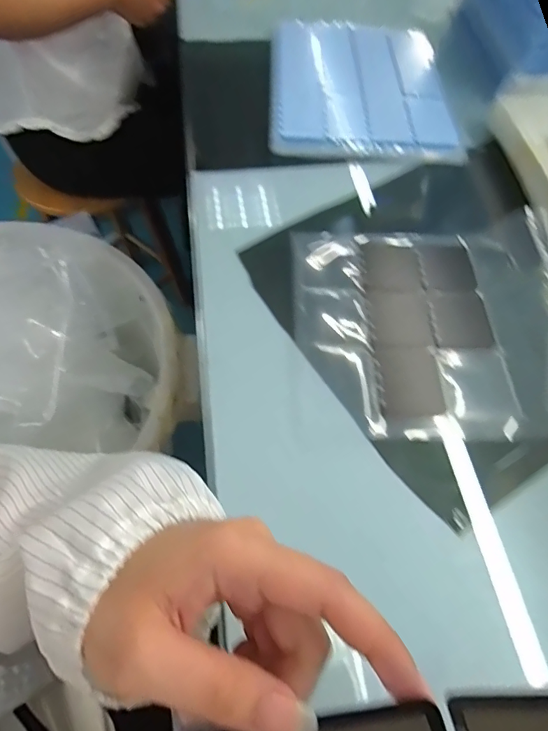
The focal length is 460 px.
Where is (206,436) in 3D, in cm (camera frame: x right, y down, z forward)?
(-4.9, 5.1, 33.4)

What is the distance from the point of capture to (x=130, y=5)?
64.2 cm

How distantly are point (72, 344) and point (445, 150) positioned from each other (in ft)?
1.715

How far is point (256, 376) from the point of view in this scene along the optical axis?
36.0cm

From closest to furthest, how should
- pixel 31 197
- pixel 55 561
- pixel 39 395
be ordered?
pixel 55 561, pixel 39 395, pixel 31 197

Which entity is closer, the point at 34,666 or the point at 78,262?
the point at 34,666

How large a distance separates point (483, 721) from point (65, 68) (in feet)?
2.940

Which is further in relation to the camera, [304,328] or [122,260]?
[122,260]

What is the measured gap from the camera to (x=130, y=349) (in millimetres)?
763

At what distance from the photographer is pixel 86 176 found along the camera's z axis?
849mm

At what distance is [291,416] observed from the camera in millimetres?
346

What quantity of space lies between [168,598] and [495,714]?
0.355ft

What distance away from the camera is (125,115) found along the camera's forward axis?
0.835 metres

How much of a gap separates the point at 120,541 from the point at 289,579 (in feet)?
0.229

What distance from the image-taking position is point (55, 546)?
0.590 feet

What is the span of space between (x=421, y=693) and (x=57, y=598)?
0.131 m

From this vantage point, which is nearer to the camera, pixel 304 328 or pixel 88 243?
pixel 304 328

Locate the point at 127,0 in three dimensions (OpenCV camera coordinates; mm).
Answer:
(-201, -499, 633)

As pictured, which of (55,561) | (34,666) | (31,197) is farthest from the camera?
(31,197)

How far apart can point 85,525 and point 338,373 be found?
215 mm

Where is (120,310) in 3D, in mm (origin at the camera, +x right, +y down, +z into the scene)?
(-215, -76, 650)

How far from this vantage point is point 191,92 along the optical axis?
0.629m

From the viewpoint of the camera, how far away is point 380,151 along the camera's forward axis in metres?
0.487
